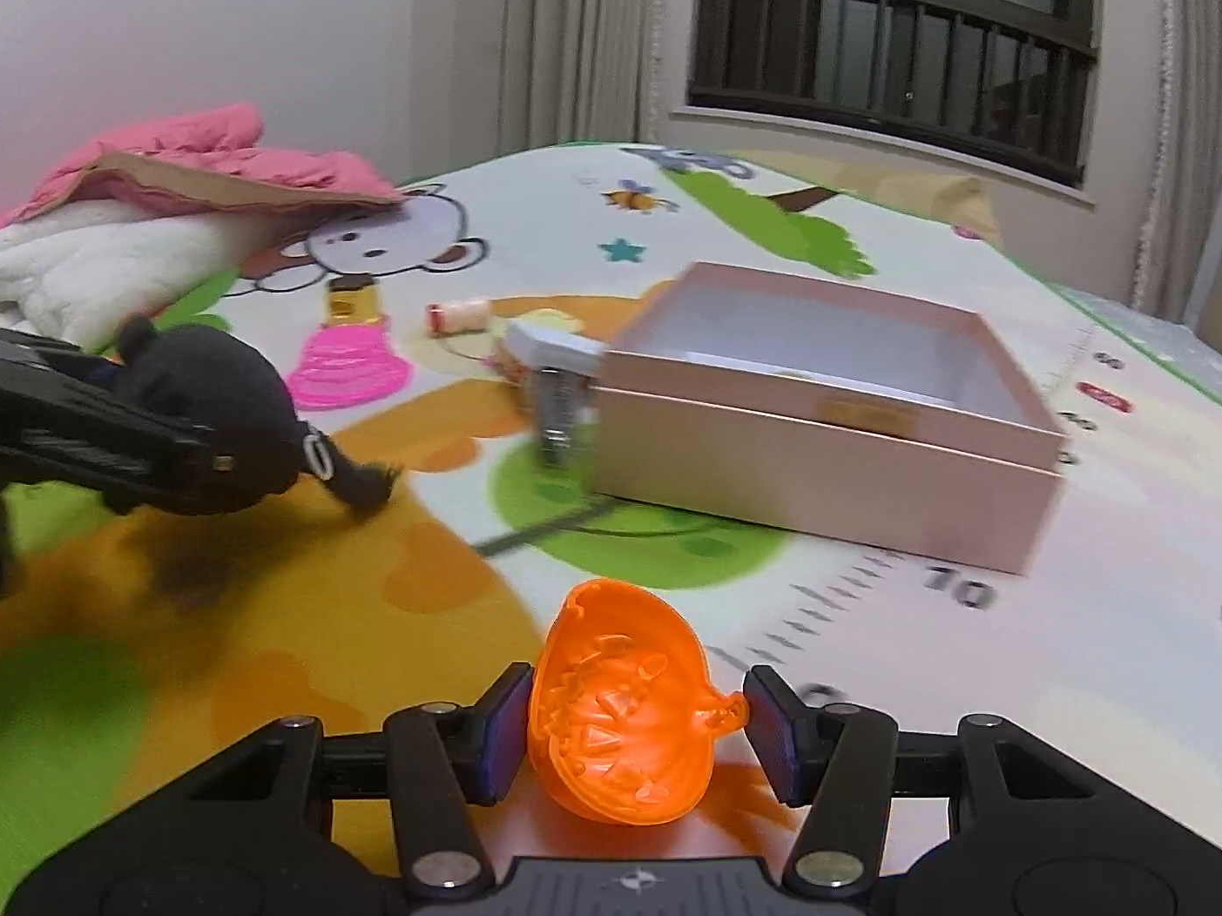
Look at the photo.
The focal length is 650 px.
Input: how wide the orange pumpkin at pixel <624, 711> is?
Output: 4.1cm
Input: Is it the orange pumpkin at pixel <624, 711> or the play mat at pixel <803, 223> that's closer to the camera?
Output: the orange pumpkin
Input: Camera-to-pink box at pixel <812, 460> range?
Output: 24.6cm
